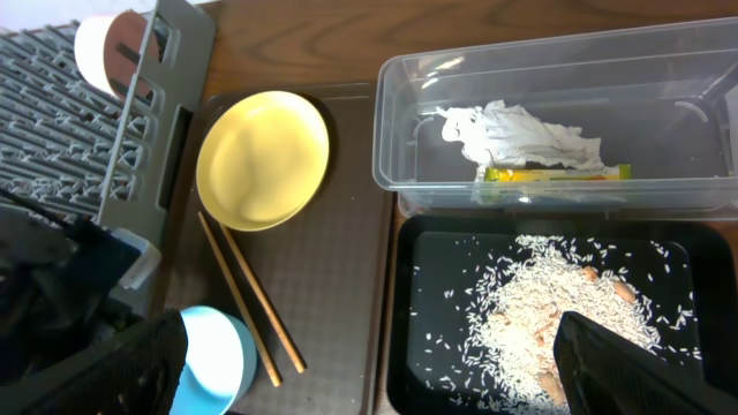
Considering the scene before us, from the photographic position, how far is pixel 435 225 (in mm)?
397

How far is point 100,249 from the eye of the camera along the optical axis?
0.299 metres

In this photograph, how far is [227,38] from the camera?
56.9 cm

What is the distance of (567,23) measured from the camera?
0.422 m

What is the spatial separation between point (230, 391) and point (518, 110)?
1.436 feet

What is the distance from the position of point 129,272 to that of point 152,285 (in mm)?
176

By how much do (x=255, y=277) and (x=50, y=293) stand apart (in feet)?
0.679

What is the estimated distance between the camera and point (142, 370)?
8.3cm

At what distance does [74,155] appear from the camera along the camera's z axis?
0.568 metres

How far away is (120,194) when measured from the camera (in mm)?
443

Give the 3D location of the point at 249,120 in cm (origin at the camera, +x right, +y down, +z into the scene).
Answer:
(-15.5, -11.4, 50.1)

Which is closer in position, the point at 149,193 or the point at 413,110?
the point at 413,110

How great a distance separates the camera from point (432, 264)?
39.1cm

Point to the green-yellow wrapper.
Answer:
(554, 173)

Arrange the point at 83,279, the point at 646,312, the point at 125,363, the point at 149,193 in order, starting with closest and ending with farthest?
the point at 125,363, the point at 83,279, the point at 646,312, the point at 149,193

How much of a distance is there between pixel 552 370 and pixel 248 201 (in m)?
0.379

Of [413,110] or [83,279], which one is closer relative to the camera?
[83,279]

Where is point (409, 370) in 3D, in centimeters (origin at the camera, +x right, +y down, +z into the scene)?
(4.4, 16.3, 37.0)
